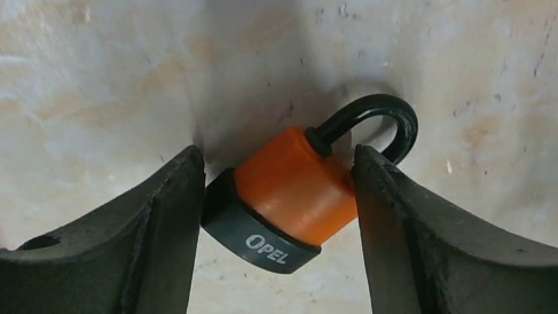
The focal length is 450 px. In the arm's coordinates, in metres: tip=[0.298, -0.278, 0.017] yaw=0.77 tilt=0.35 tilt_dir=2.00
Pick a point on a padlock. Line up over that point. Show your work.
Padlock: at (273, 209)
Where the gripper would land: (280, 158)
Gap right in the image ≈ -0.005 m
Gap up in the image ≈ -0.008 m
Image right, in the arm's axes = (cos(yaw), sin(yaw)) = (cos(0.77), sin(0.77)) = (0.718, 0.696)
Image up, in the arm's axes = (-sin(yaw), cos(yaw)) = (-0.696, 0.718)
Move = gap right · image right + gap up · image up = -0.005 · (0.718, 0.696) + (-0.008) · (-0.696, 0.718) = (0.002, -0.009) m
Target = tip + move = (0.298, -0.278) + (0.002, -0.009) = (0.300, -0.287) m
Length of the move = √(0.002² + (-0.009)²) = 0.009 m
Lined up to begin with (within 0.02 m)? 0.009 < 0.02, so yes
